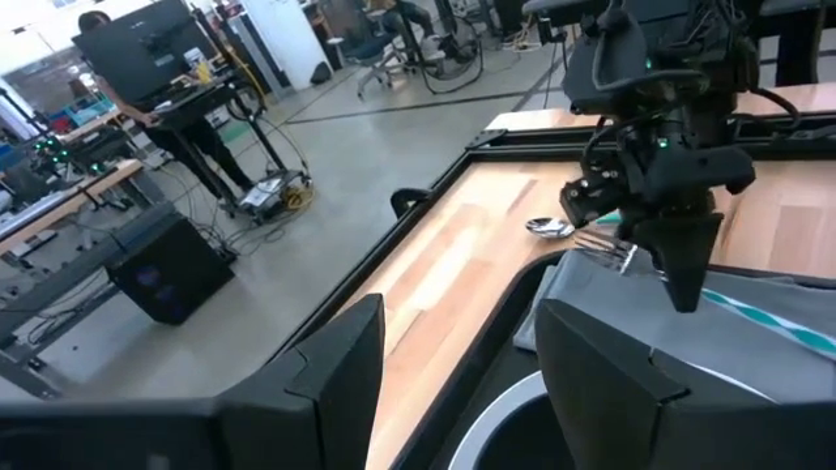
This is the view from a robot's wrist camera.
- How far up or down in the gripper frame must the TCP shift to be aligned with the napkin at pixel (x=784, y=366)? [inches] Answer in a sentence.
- In the gripper's frame, the napkin at pixel (x=784, y=366) sits relative to its pointing line, up or down, at 5.4 inches down.
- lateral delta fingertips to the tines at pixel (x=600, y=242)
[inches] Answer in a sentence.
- The lateral move that lines the hand up with the tines at pixel (x=600, y=242) is 7.5 inches right.
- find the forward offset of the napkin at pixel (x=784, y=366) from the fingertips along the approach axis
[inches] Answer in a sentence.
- Along where the gripper points, the separation between its tips and the napkin at pixel (x=784, y=366) is 6.4 inches.
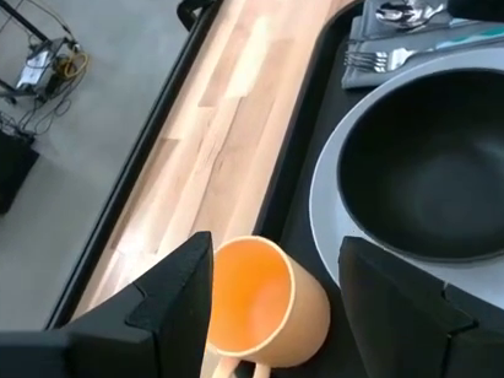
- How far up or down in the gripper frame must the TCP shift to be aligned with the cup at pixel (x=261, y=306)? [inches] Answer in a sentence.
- In the gripper's frame, the cup at pixel (x=261, y=306) sits relative to its pointing line, up or down, at 6.6 inches down.
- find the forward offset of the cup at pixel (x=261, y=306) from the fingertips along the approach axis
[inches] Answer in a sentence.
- Along where the gripper points, the separation between its tips and the cup at pixel (x=261, y=306) is 7.7 inches.
